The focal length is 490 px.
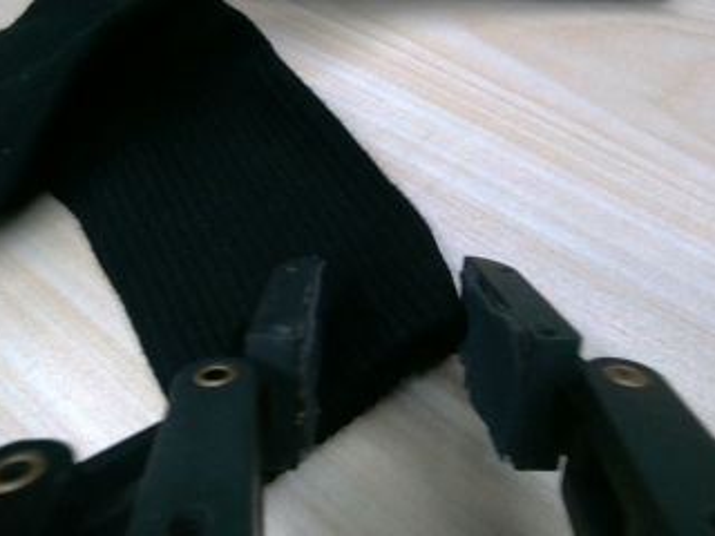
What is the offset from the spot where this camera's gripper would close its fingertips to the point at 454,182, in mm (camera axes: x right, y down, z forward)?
(19, -29, 16)

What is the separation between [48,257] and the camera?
0.435 ft

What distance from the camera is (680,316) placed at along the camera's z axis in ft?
0.362

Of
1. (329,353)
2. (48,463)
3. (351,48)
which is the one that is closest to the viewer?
(48,463)

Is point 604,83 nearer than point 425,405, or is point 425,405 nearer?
point 425,405

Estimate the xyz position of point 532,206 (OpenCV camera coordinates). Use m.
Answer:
(0.044, -0.016, 0.124)

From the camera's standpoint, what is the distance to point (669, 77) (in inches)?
5.29

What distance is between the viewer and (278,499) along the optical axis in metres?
0.104

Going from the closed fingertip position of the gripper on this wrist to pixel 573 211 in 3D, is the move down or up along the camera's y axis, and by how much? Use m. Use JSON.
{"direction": "up", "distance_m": 0.021}

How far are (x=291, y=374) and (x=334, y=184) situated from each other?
0.056m

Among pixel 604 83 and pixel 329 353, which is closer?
pixel 329 353

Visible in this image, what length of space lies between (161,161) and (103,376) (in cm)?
5.7

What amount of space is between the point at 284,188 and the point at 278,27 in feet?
0.237

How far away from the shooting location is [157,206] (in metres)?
0.118

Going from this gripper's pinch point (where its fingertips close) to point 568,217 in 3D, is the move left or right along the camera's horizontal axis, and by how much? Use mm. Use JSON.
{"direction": "right", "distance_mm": 46}

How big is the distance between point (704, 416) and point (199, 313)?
0.352ft

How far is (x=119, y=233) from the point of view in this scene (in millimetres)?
116

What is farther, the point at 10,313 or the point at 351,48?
the point at 351,48

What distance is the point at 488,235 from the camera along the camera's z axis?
12.2cm

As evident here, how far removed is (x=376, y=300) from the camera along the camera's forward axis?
9.7 cm

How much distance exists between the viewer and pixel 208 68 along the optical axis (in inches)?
5.68

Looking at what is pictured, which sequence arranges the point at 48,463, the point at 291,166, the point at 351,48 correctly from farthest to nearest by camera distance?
the point at 351,48 → the point at 291,166 → the point at 48,463

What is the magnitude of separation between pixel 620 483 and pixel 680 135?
0.356 ft

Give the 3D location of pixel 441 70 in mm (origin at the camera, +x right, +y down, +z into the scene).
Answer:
(25, -58, 143)

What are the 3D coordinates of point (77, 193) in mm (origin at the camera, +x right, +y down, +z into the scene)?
(-75, -20, 127)

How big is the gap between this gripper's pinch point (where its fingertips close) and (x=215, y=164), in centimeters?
5.5

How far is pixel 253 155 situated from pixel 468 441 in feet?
0.279
